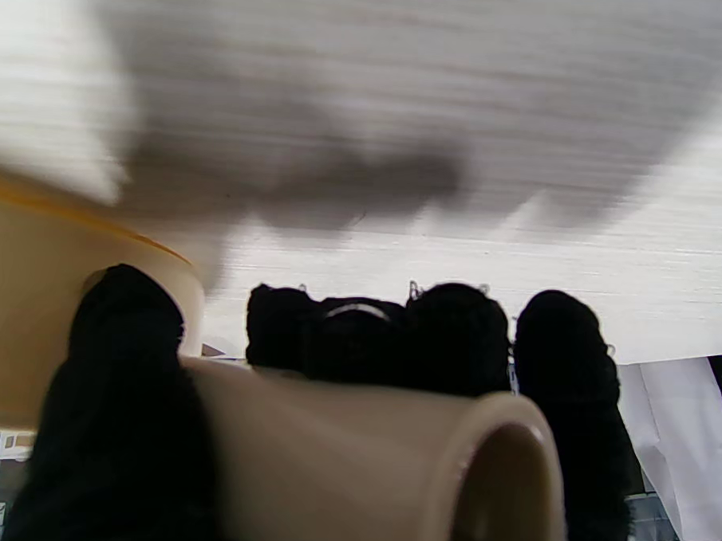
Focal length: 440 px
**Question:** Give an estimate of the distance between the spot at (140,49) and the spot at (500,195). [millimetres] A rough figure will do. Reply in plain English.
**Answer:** Roughly 77 millimetres in a straight line.

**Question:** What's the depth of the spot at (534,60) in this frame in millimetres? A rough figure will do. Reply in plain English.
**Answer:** 61 millimetres from the camera.

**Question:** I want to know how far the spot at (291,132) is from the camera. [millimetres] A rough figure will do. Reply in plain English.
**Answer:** 84 millimetres, roughly.

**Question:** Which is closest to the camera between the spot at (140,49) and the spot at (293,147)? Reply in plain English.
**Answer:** Pretty sure it's the spot at (140,49).

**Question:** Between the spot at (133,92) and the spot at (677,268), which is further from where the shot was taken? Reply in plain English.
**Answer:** The spot at (677,268) is further.

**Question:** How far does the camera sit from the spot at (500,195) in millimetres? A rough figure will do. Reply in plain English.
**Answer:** About 104 millimetres from the camera.

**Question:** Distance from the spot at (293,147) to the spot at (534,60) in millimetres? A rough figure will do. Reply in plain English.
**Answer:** Straight line: 48 millimetres.

